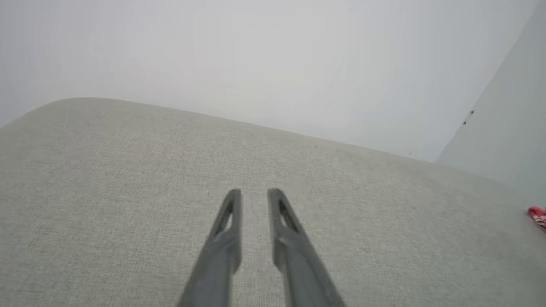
Q: Camera-to-point 126,256 range? Round it.
A: The camera is 21 cm from point 126,256.
Q: Tell me how far into the scene point 405,247 sits, measured from the camera. Round it.
A: Around 30 cm.
Q: Checking: how far is point 320,31 from my camera right now? Round it.
A: Estimated at 62 cm.
